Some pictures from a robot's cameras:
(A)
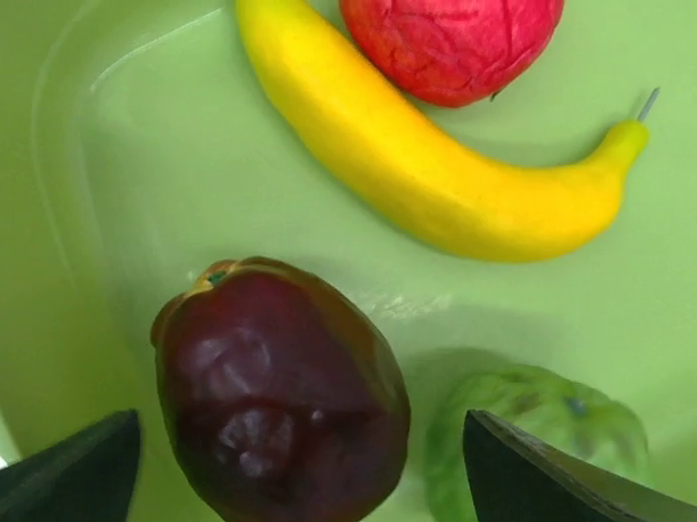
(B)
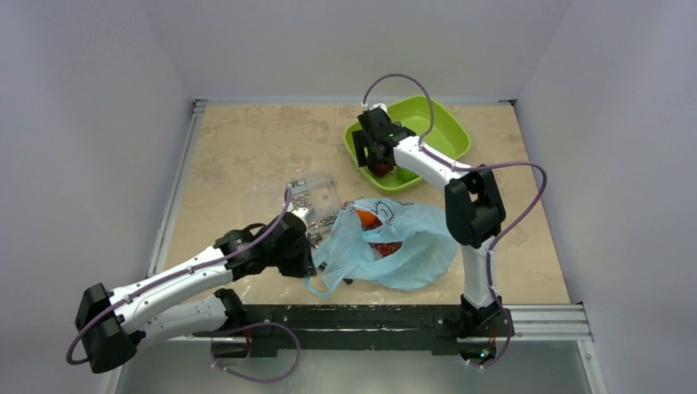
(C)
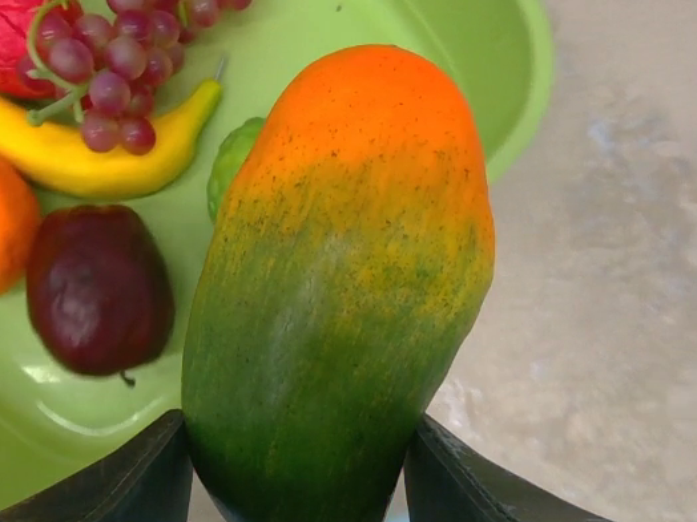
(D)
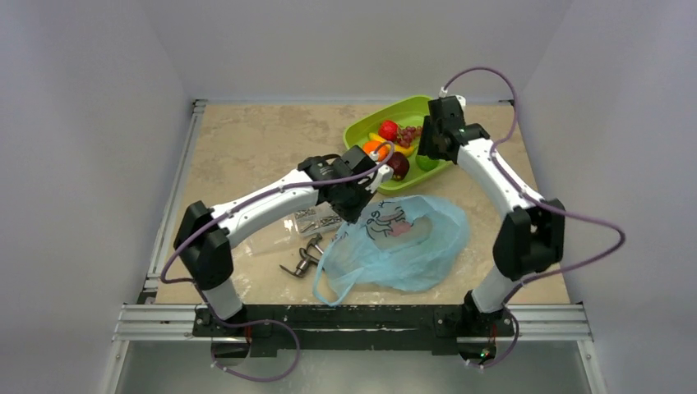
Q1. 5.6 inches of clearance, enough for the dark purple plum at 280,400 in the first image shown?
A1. yes

